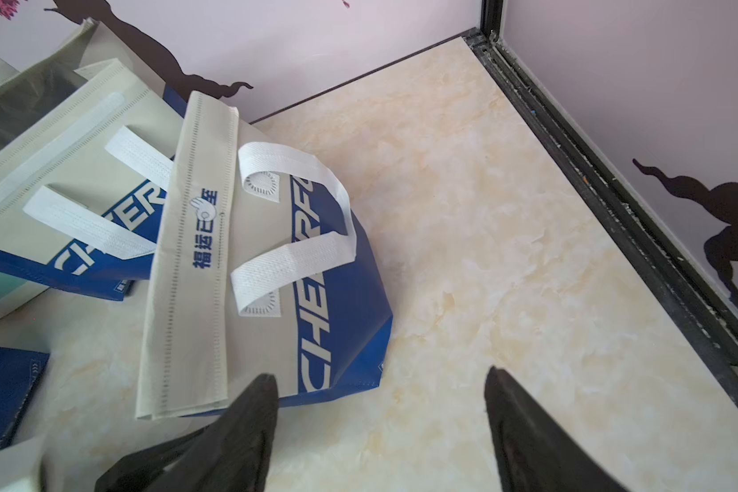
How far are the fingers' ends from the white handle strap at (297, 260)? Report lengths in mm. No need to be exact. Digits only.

128

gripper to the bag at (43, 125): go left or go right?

left

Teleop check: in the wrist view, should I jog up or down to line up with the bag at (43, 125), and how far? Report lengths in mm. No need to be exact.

up: 39

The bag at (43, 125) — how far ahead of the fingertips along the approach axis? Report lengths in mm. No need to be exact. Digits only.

205

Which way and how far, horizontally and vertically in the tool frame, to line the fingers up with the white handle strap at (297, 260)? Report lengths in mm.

left: 59 and down: 28

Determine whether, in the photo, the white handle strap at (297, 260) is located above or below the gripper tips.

above

